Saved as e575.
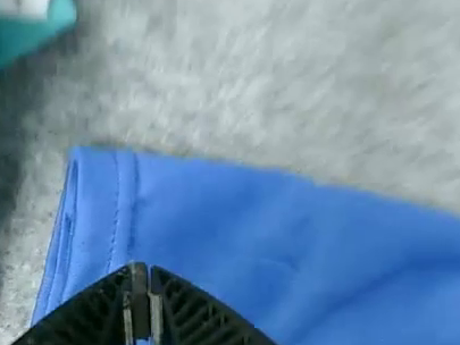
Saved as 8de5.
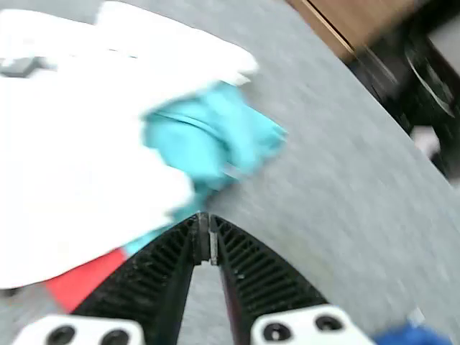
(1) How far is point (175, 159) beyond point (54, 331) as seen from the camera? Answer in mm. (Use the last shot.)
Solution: I'd say 184 millimetres.
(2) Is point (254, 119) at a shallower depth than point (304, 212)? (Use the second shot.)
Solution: Yes.
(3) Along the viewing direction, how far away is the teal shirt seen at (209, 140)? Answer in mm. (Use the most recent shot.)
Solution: It's about 257 millimetres away.
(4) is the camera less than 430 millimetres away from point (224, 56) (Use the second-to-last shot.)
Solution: Yes.
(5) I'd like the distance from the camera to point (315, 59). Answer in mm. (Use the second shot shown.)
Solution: Roughly 394 millimetres from the viewpoint.
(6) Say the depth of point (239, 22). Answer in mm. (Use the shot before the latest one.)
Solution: Around 187 millimetres.
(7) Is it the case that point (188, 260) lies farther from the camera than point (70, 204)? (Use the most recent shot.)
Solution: No.
